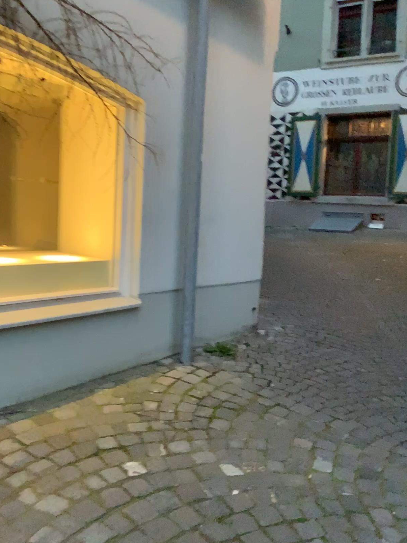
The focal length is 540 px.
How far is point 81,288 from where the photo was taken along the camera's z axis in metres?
2.96

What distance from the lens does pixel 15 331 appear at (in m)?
2.54

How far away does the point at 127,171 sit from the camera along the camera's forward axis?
288 centimetres

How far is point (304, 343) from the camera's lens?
3.97 meters

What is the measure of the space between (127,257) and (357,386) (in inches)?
61.1

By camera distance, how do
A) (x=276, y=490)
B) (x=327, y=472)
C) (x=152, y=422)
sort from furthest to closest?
(x=152, y=422) > (x=327, y=472) > (x=276, y=490)

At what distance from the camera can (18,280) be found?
2.75 meters

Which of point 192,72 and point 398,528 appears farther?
point 192,72

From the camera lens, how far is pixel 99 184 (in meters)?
3.13

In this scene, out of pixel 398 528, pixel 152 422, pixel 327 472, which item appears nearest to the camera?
pixel 398 528

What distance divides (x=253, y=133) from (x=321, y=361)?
1618 millimetres

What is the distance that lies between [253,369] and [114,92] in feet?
6.01

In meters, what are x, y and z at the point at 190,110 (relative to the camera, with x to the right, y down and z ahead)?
(-0.08, -0.93, 3.08)

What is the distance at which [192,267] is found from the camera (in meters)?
3.42

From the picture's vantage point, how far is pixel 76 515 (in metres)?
1.83

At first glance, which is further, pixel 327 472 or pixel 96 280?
pixel 96 280

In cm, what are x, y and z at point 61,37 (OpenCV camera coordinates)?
(-60, -98, 221)

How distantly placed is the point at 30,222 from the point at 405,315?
136 inches

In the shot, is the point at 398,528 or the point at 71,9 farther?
the point at 71,9

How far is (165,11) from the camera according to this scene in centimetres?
298

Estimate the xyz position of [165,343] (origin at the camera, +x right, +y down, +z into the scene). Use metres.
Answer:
(-0.24, 0.45, 3.35)

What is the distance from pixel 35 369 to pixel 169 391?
70 centimetres

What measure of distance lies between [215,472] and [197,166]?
5.83 feet
